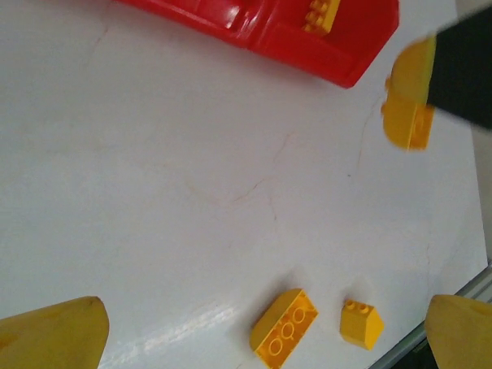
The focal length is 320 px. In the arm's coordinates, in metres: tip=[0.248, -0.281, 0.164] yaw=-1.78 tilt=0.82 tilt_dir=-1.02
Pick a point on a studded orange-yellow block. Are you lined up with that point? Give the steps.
Studded orange-yellow block: pixel (277, 332)
Spot straight below the gripper: (130, 262)
Gap right in the picture ≈ 0.110 m
Gap up in the picture ≈ -0.064 m
Picture right, in the arm's axes = (cos(yaw), sin(yaw)) = (cos(-1.78), sin(-1.78)) = (-0.208, -0.978)
Picture up, in the arm's axes = (-sin(yaw), cos(yaw)) = (0.978, -0.208)
Move = gap right × picture right + gap up × picture up = 0.110 × (-0.208, -0.978) + (-0.064) × (0.978, -0.208) = (-0.085, -0.094) m
New position = tip + move = (0.248, -0.281) + (-0.085, -0.094) = (0.163, -0.375) m
Length of the move = √((-0.085)² + (-0.094)²) = 0.127 m
Lined up (within 0.02 m)? 0.127 ≥ 0.02, so no
